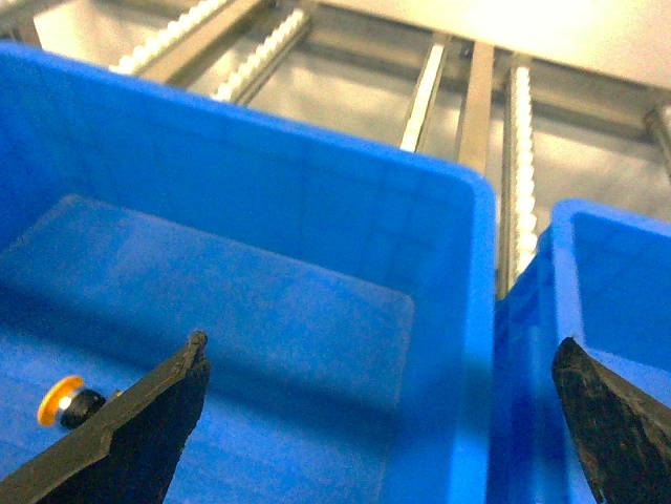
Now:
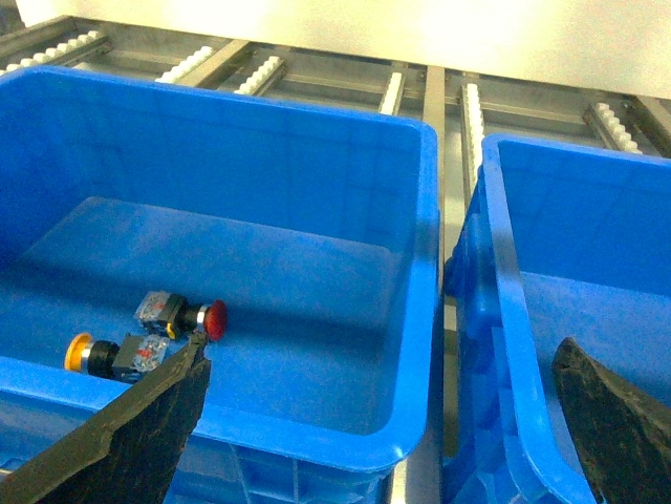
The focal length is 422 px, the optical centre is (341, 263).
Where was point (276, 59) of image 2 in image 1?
[301, 15]
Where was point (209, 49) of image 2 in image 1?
out of view
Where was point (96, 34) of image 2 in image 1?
out of view
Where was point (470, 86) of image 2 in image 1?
[520, 71]
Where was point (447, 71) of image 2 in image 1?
[496, 51]
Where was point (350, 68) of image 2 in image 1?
[385, 35]
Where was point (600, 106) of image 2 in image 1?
[666, 110]
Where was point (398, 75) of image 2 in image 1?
[440, 49]
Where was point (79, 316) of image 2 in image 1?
[46, 361]
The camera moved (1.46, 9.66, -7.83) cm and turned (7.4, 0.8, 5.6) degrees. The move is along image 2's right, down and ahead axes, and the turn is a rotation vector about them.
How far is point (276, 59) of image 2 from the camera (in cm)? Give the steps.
Match in image 1: (301, 15)
Lens distortion: small
Without the rotation = (301, 15) rotated by (-7.4, -0.8, -5.6) degrees = (278, 88)
Parallax in y = 88 − 59 = 29 px
Pixels from centre = 88 − 263 = -175 px
Depth = (focal length × move down − pixels from centre × move ahead) / parallax = (422 × 9.66 − (-175) × (-7.83)) / 29 = (4076.52 − 1370.25) / 29 = 2706.27 / 29 = 93.3 cm
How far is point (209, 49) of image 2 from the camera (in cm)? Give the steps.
Match in image 1: out of view, so can't triangulate
Depth by eye ≈ 94.7 cm
